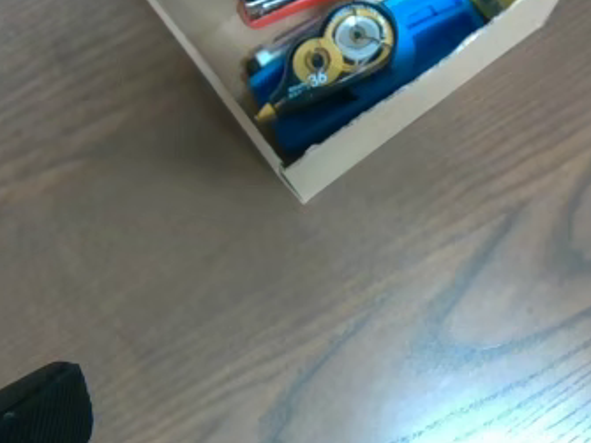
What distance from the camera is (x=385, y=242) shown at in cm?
34.7

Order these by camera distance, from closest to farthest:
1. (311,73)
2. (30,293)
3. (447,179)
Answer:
(311,73)
(447,179)
(30,293)

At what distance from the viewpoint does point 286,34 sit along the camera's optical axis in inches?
14.19

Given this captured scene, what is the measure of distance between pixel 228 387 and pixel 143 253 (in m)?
0.097

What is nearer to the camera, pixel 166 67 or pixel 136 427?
pixel 136 427

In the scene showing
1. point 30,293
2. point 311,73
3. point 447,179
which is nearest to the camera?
point 311,73

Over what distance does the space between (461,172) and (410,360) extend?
0.118 meters

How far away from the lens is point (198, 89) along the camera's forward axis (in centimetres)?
37.6

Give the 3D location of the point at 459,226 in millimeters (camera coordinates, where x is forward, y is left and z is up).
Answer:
(342, -100, -3)

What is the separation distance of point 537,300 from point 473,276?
0.130ft

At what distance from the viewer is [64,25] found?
1.298 ft

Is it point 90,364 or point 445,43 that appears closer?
point 445,43

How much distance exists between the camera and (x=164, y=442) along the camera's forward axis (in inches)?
13.82

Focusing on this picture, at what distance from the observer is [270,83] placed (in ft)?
1.153

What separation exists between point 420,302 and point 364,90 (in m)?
0.130

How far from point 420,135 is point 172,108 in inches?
6.34

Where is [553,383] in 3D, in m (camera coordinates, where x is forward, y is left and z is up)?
(0.323, -0.149, -0.094)

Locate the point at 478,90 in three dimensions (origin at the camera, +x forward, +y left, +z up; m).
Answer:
(0.351, -0.116, 0.083)

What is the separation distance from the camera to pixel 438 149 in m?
0.350

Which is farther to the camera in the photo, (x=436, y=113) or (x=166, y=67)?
(x=166, y=67)

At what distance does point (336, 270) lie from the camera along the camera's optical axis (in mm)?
349

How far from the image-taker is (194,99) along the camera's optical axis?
1.233 feet

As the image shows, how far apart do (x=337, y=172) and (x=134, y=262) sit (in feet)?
0.455
